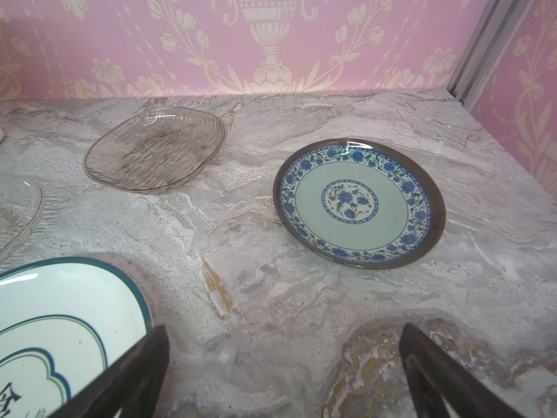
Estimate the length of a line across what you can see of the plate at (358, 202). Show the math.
True size ≈ 15.0 cm
Opposite edges: (280, 169), (439, 238)
Apparent size = √((439 - 280)² + (238 - 169)²) = 173 px
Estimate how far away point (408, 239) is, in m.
0.196
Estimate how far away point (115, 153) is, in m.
0.290
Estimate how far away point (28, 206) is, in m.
0.238
